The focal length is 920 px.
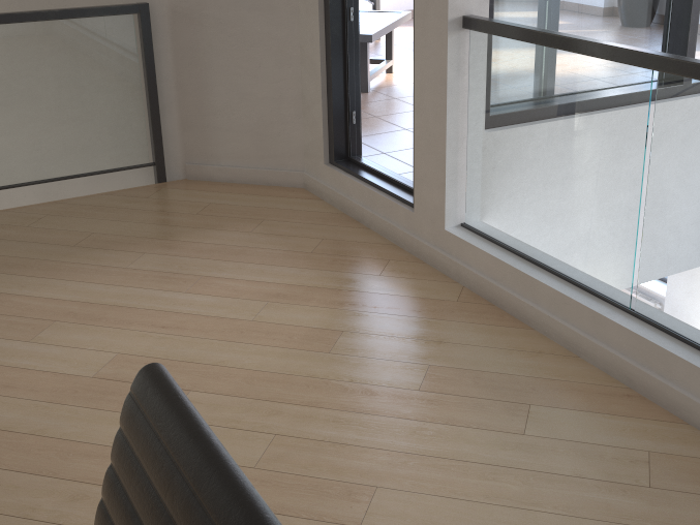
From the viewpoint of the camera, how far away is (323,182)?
4.92m

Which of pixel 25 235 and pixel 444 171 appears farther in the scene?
pixel 25 235

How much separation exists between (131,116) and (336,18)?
1.32 m

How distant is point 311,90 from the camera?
482 cm

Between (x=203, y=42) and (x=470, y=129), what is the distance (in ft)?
6.22

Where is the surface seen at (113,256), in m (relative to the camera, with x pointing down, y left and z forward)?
(-0.03, 1.09, 4.27)

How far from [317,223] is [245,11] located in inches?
48.3

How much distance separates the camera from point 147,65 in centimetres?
501

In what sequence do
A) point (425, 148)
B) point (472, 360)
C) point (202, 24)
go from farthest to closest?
point (202, 24), point (425, 148), point (472, 360)

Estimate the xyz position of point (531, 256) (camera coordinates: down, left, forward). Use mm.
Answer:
(-22, -716, 3579)

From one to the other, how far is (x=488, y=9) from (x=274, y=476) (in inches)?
81.3

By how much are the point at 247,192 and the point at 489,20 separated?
6.60 feet

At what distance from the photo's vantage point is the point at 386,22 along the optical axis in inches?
278

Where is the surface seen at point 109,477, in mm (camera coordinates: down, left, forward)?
(299, 334, 1299)

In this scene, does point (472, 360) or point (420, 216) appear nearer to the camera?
point (472, 360)

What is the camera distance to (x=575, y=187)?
3265mm

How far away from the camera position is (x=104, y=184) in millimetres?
5519

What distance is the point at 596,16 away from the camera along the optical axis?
416cm

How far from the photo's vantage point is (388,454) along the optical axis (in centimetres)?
277

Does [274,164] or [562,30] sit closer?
[562,30]

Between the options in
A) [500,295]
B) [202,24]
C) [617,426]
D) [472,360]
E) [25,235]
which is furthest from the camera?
[202,24]

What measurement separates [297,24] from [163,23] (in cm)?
77

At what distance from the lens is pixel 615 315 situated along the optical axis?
3.13 m
